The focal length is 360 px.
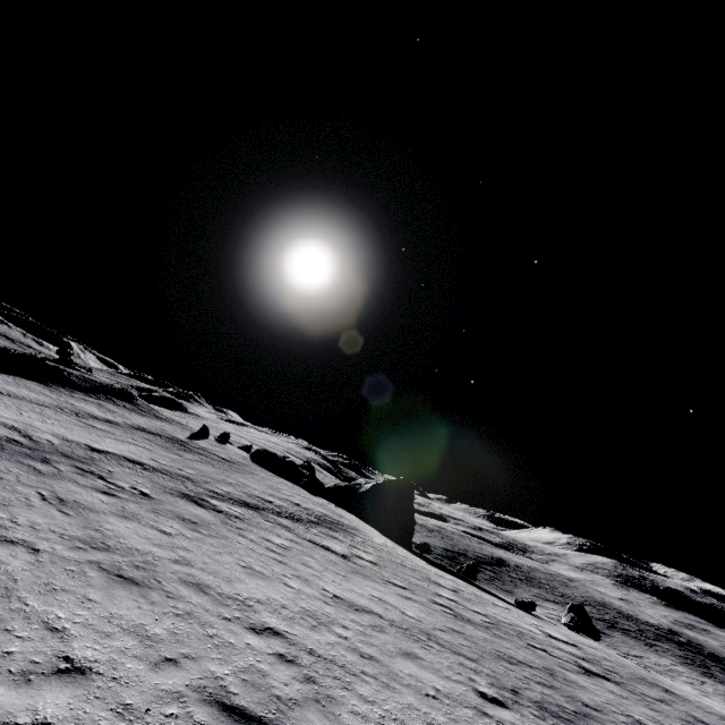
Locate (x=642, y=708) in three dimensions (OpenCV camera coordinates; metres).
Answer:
(9.45, 11.67, 12.22)

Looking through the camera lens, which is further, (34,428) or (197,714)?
(34,428)

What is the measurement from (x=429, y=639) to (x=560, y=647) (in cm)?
873

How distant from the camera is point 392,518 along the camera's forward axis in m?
36.8

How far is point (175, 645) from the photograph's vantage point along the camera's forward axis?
6.34m

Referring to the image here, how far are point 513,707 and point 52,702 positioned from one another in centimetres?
979

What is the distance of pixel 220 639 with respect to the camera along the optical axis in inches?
276

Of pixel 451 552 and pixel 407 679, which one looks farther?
pixel 451 552

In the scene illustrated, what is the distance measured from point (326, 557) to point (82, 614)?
35.3ft

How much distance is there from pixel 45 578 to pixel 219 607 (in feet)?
11.0

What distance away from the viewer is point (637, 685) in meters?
14.4

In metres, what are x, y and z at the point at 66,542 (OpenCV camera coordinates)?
(-6.80, 4.12, 8.32)

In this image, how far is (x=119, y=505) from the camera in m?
12.0

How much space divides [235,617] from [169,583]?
174 centimetres

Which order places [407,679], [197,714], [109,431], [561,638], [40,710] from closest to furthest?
[40,710] < [197,714] < [407,679] < [561,638] < [109,431]

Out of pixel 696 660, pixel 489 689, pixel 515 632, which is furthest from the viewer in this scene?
pixel 696 660

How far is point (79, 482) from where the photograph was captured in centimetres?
1274

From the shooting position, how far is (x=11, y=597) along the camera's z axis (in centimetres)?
591

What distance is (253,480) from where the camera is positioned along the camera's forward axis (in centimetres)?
2817

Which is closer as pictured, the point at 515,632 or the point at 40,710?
the point at 40,710

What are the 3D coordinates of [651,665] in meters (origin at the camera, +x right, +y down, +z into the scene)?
(33.96, 35.55, 42.53)

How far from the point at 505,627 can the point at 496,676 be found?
20.3 feet

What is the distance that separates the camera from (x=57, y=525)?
8953 mm
